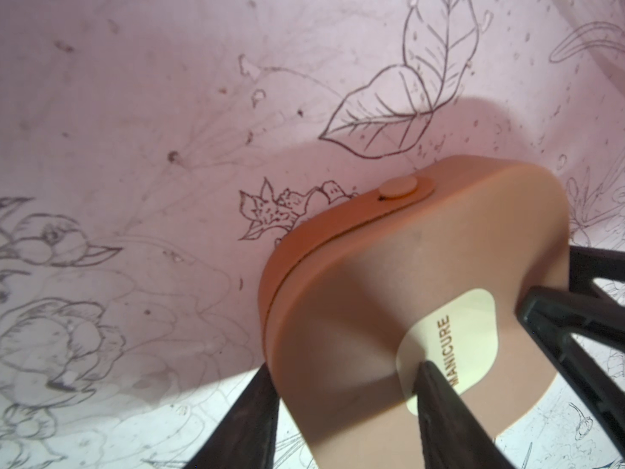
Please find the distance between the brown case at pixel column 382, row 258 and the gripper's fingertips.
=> 46 mm.
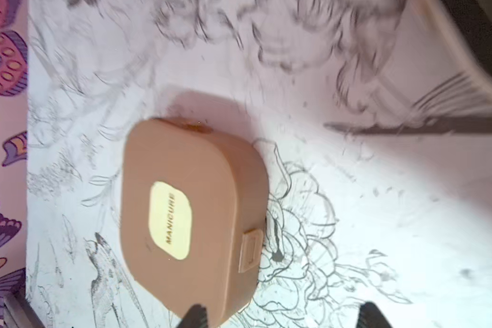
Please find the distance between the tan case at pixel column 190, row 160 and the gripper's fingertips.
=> 107 mm.
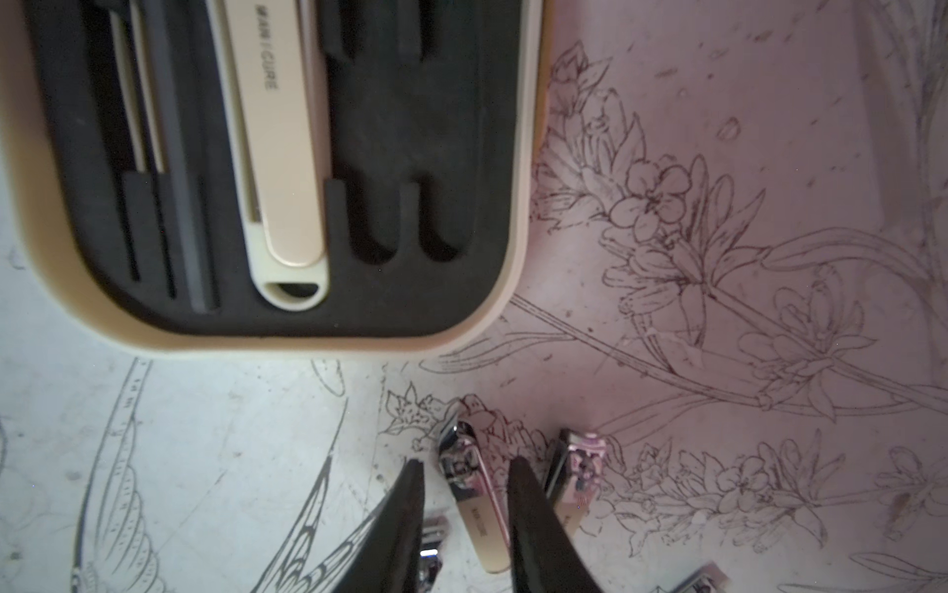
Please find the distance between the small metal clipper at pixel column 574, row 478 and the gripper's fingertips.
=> 34 mm.
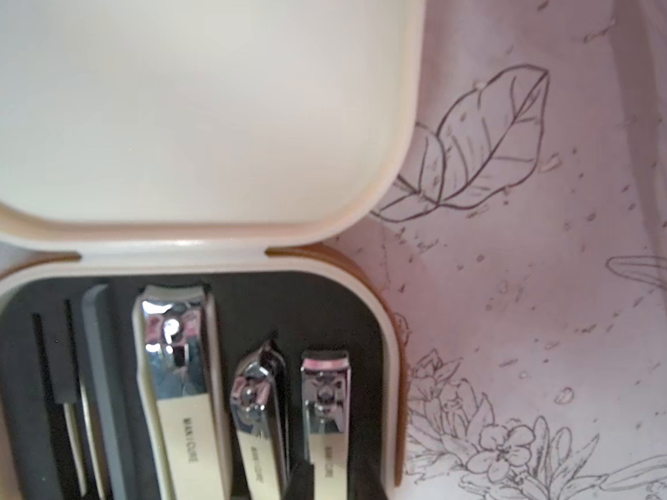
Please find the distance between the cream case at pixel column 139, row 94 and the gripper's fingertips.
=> 93 mm.
